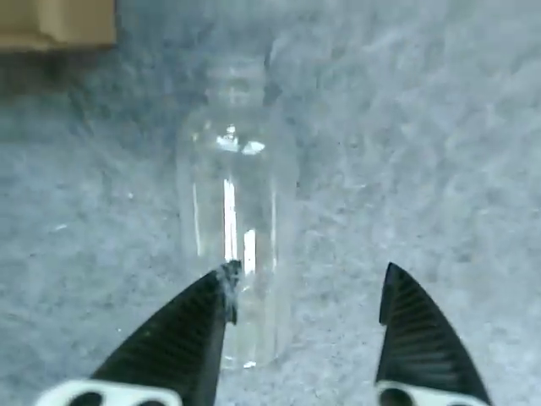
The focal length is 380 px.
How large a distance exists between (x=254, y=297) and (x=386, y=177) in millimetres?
81

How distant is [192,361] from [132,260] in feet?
0.327

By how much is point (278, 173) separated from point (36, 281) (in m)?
0.124

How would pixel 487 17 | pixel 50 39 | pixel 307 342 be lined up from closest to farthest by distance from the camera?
pixel 50 39, pixel 487 17, pixel 307 342

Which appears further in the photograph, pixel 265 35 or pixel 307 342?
pixel 307 342

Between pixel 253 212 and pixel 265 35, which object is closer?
pixel 265 35

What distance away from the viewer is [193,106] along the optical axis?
0.485 feet

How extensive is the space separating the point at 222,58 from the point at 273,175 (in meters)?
0.048

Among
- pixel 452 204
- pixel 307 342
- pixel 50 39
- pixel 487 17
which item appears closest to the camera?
pixel 50 39

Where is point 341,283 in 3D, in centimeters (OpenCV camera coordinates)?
(2.8, 3.7, 17.5)

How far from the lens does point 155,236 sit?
16.8 cm

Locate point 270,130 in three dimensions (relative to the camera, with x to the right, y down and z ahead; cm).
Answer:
(-0.4, -2.9, 15.0)

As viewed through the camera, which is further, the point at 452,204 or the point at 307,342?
the point at 307,342

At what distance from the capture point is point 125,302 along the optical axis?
181 mm

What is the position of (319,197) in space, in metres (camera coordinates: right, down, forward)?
(0.017, -0.002, 0.160)

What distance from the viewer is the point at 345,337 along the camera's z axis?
18.6cm

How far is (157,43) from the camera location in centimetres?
14.0

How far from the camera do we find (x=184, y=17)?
0.137 m

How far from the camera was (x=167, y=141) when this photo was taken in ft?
0.501

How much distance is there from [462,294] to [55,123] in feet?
0.623

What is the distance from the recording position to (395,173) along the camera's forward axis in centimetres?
15.6

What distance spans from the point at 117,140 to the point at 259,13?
0.074 m

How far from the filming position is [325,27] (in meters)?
0.138
